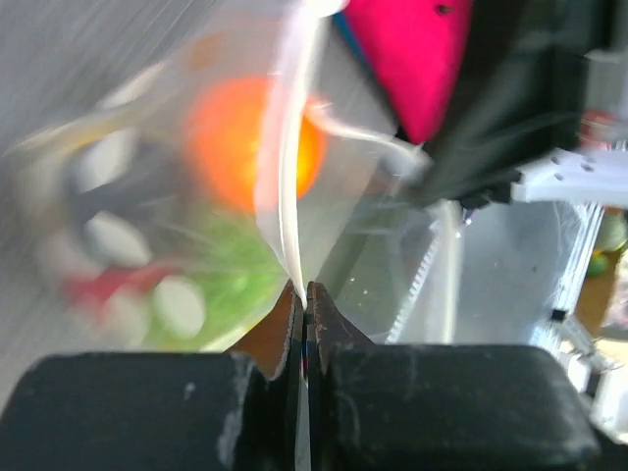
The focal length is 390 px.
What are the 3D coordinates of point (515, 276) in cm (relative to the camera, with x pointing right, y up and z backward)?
(37.7, -7.2, -71.9)

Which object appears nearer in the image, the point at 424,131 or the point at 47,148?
the point at 47,148

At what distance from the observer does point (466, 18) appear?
0.592 ft

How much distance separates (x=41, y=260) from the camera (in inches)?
12.48

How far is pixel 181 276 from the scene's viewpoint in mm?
368

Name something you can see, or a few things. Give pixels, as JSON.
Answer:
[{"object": "pale strip", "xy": [285, 177]}]

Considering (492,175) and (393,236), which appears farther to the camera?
(393,236)

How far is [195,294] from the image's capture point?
1.225 ft

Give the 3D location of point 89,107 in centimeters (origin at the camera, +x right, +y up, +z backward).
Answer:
(-19.7, 11.4, -33.4)

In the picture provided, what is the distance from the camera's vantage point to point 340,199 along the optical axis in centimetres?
48.6

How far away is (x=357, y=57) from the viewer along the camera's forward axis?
0.496 metres

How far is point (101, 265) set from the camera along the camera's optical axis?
339mm

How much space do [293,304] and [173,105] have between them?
31.9 centimetres

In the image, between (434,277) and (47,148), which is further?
(434,277)

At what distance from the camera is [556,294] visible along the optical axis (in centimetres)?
81.2

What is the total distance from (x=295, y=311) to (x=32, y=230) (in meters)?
0.307

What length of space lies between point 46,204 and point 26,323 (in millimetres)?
99

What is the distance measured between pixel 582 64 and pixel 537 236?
0.685 m
